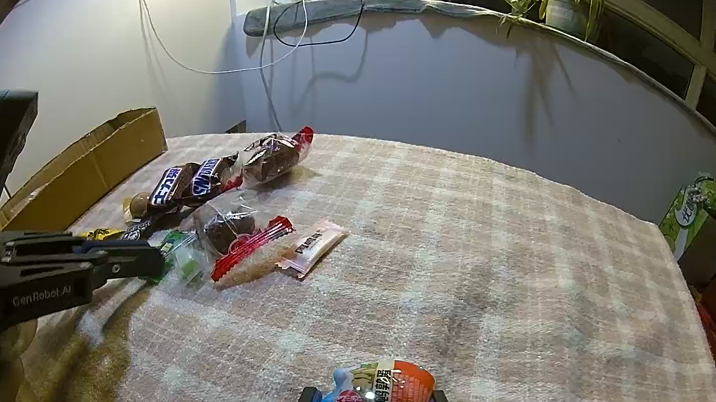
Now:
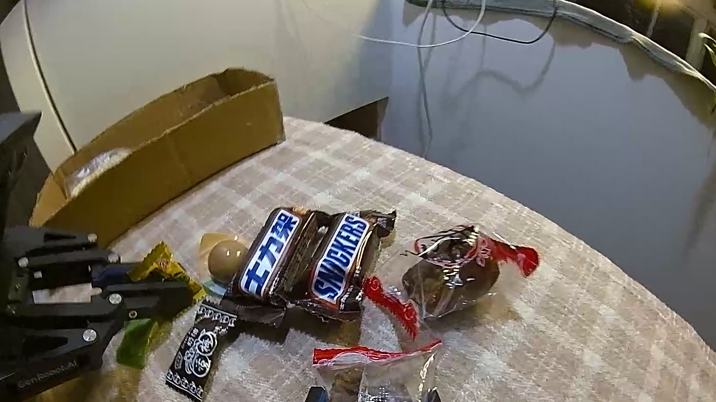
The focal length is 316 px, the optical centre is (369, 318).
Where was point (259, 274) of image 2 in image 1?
[162, 194]
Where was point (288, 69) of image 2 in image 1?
[162, 112]
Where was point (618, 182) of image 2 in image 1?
[447, 123]
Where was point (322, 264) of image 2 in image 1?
[195, 178]
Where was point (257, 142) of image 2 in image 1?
[148, 154]
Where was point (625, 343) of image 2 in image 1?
[413, 170]
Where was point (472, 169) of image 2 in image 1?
hidden
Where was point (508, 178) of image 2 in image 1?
hidden
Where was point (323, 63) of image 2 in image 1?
[188, 102]
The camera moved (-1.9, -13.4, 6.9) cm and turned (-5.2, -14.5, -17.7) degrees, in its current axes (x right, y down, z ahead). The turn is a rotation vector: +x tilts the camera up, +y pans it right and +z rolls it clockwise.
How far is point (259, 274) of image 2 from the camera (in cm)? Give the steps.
Same point in image 1: (162, 194)
Lens distortion: too large to triangulate
Depth ≈ 14.8 cm
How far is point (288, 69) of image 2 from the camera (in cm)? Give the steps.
Same point in image 1: (162, 112)
Lens distortion: too large to triangulate
Depth ≈ 39.2 cm
